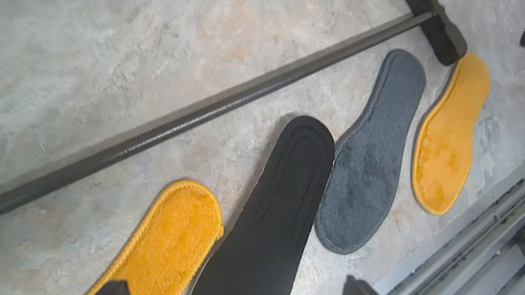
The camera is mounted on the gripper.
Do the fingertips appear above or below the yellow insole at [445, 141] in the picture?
Below.

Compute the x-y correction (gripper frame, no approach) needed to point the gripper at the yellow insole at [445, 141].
Right 25.6 centimeters, then down 11.0 centimeters.

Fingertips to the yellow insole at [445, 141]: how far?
38.3 centimeters.

